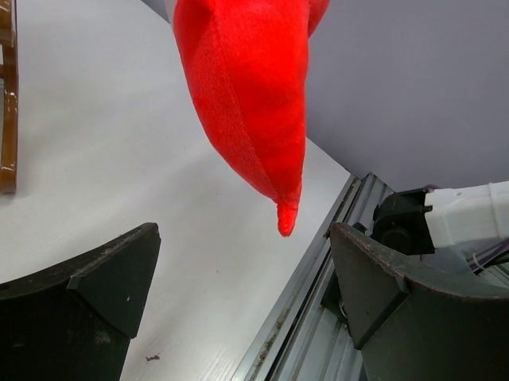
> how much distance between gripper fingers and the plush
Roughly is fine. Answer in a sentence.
Right now, the plush is 3 in from the gripper tips.
